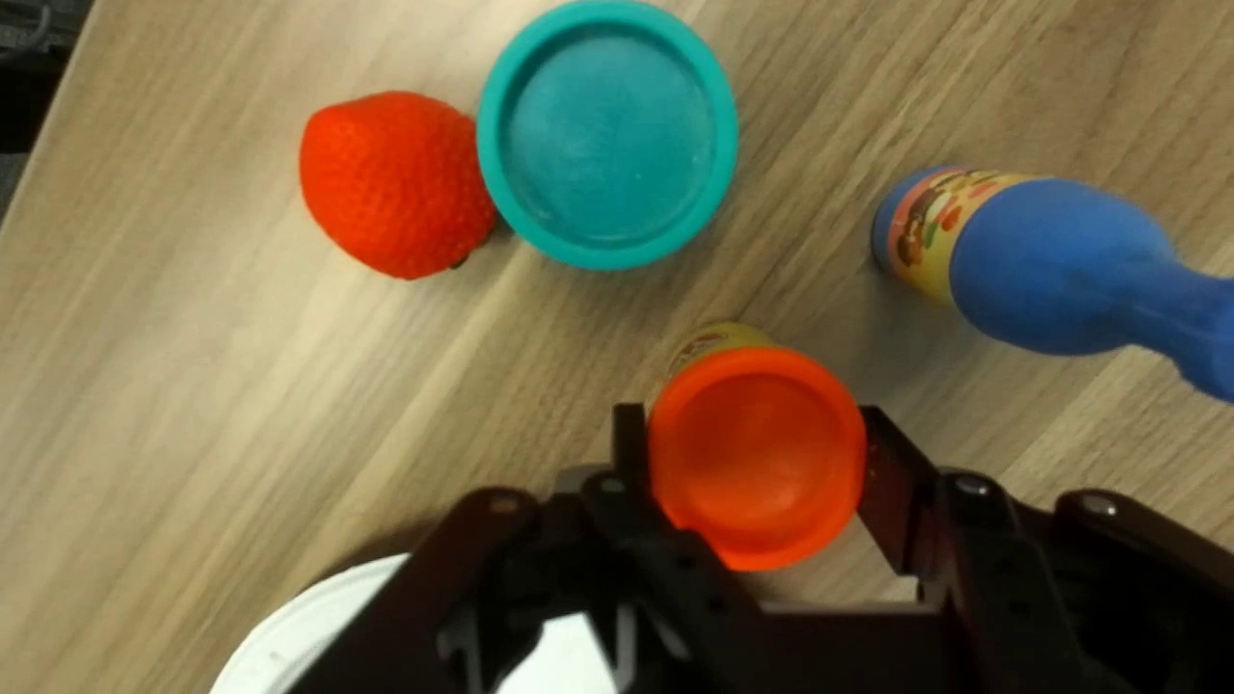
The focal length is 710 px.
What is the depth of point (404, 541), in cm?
22.7
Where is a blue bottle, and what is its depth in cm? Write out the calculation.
Pixel: (1051, 265)
Edges: (1042, 353), (1087, 185)
Apparent span = √((1087 − 1042)² + (353 − 185)²) = 174 px
Real span ≈ 3.1 cm
Depth = focal length × real span ÷ apparent span = 710 × 3.1 ÷ 174 = 12.6 cm
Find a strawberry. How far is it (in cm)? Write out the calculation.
Pixel: (395, 183)
Edges: (372, 96), (419, 277)
Apparent span = √((419 − 372)² + (277 − 96)²) = 187 px
Real span ≈ 4.1 cm
Depth = focal length × real span ÷ apparent span = 710 × 4.1 ÷ 187 = 15.6 cm
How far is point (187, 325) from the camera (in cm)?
20.8
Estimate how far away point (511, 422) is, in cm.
21.4
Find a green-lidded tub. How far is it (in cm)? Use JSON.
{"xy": [607, 136], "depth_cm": 13.9}
